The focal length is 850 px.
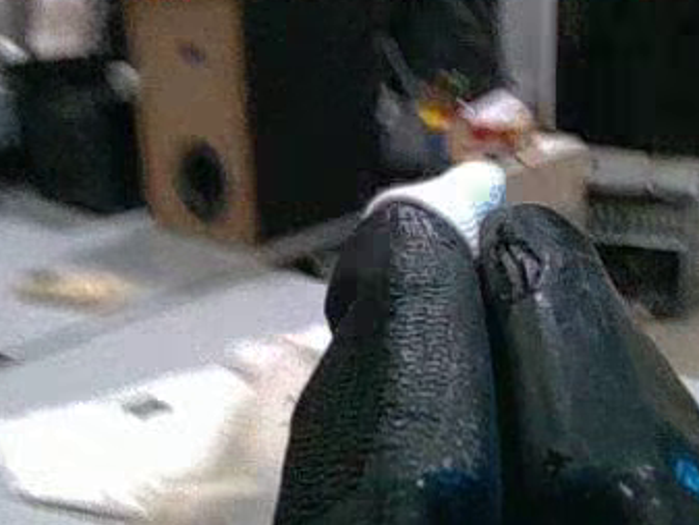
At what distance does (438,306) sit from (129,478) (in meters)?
0.571

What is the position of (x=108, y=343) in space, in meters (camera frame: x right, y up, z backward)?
(-0.236, -0.078, -0.865)

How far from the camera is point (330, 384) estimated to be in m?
0.069

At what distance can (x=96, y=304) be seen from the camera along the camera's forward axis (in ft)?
3.118

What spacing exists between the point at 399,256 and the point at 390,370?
0.015 meters

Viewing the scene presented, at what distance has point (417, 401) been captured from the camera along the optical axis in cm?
6.4

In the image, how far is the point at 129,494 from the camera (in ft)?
1.906

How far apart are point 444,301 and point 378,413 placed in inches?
0.53

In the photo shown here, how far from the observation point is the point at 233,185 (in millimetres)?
1056

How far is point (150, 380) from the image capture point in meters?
0.779

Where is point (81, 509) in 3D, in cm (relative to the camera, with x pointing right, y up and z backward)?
(-17.0, -15.6, -57.1)

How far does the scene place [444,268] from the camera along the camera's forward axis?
7.8 centimetres

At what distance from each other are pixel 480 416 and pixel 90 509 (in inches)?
21.76

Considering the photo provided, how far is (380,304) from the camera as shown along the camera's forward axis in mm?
73

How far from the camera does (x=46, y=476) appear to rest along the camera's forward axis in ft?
1.977

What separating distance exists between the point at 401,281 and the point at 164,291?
0.935m

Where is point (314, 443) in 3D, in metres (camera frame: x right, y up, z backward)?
(-0.003, -0.014, -0.066)
